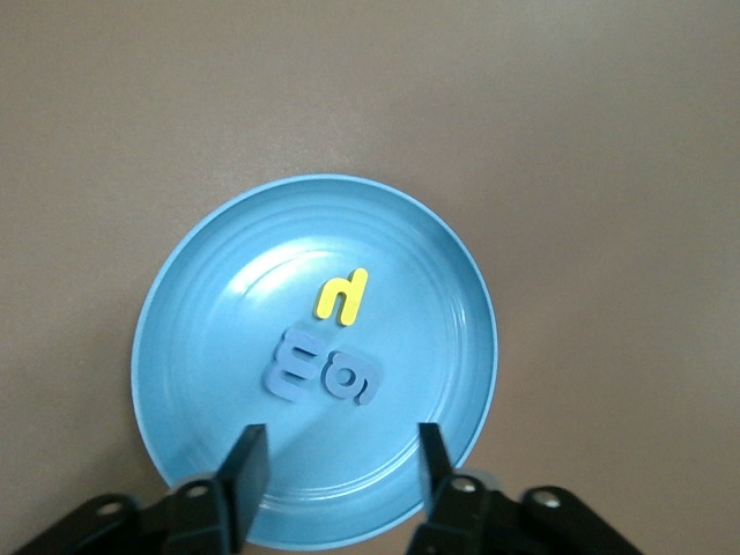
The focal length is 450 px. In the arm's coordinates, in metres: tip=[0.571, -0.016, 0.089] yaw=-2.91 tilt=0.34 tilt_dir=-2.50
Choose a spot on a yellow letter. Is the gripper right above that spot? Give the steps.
Yellow letter: pixel (342, 296)
Where the gripper would land: (301, 389)
Gap right in the image ≈ 0.024 m
Gap up in the image ≈ 0.051 m
Image right, in the arm's axes = (cos(yaw), sin(yaw)) = (cos(-2.91), sin(-2.91)) = (-0.973, -0.230)
Image up, in the arm's axes = (-sin(yaw), cos(yaw)) = (0.230, -0.973)
Move = gap right · image right + gap up · image up = 0.024 · (-0.973, -0.230) + 0.051 · (0.230, -0.973) = (-0.012, -0.055) m
Target = tip + move = (0.571, -0.016) + (-0.012, -0.055) = (0.559, -0.071) m
Length of the move = √((-0.012)² + (-0.055)²) = 0.056 m
Lined up (within 0.02 m)? 0.056 ≥ 0.02, so no
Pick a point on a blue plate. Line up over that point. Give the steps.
Blue plate: pixel (184, 335)
Where the gripper would land: (301, 389)
Gap right in the image ≈ -0.060 m
Gap up in the image ≈ 0.033 m
Image right, in the arm's axes = (cos(yaw), sin(yaw)) = (cos(-2.91), sin(-2.91)) = (-0.973, -0.230)
Image up, in the arm's axes = (-sin(yaw), cos(yaw)) = (0.230, -0.973)
Move = gap right · image right + gap up · image up = -0.060 · (-0.973, -0.230) + 0.033 · (0.230, -0.973) = (0.066, -0.018) m
Target = tip + move = (0.571, -0.016) + (0.066, -0.018) = (0.637, -0.034) m
Length of the move = √(0.066² + (-0.018)²) = 0.068 m
Lined up to begin with (within 0.02 m)? 0.068 ≥ 0.02, so no
